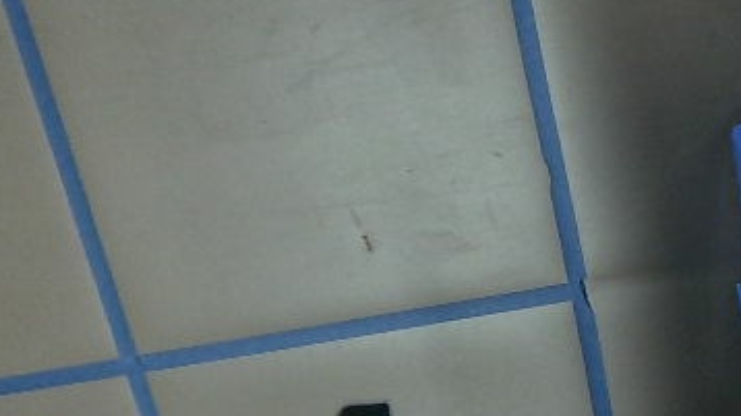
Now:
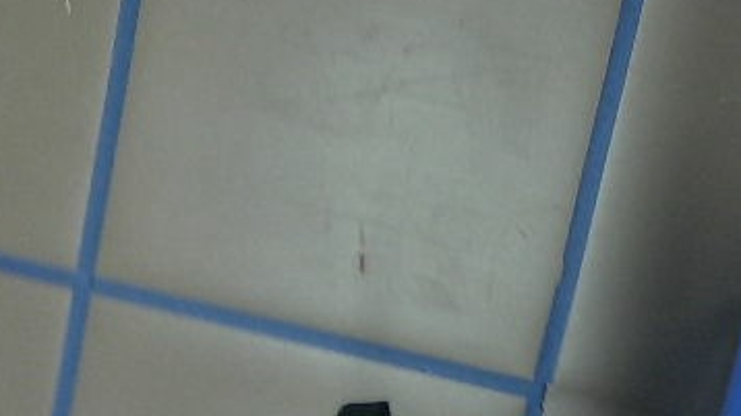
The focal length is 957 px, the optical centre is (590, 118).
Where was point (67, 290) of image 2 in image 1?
[122, 378]
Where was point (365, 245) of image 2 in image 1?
[360, 225]
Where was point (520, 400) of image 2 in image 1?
[566, 304]
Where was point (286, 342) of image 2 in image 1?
[331, 340]
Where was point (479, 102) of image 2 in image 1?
[403, 51]
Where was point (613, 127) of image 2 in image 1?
[536, 21]
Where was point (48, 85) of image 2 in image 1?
[9, 204]
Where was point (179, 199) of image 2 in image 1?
[175, 256]
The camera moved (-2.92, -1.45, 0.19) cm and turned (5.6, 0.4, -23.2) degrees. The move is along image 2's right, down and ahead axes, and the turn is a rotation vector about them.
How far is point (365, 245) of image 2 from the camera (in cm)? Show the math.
Same point in image 1: (360, 225)
Lens distortion: small
Without the rotation = (360, 225) rotated by (-5.6, -0.4, 23.2) degrees = (308, 216)
Parallax in x = 308 - 365 = -57 px
Pixels from centre = 308 - 590 = -282 px
Depth = (focal length × move right - pixels from centre × move ahead) / parallax = (957 × (-2.92) - (-282) × 0.19) / (-57) = (-2794.44 - (-53.58)) / (-57) = -2740.86 / (-57) = 48.1 cm
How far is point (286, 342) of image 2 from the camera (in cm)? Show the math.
Same point in image 1: (331, 340)
Lens distortion: small
Without the rotation = (331, 340) rotated by (-5.6, -0.4, 23.2) degrees = (231, 313)
Parallax in x = 231 - 286 = -55 px
Pixels from centre = 231 - 590 = -359 px
Depth = (focal length × move right - pixels from centre × move ahead) / parallax = (957 × (-2.92) - (-359) × 0.19) / (-55) = (-2794.44 - (-68.21)) / (-55) = -2726.23 / (-55) = 49.6 cm
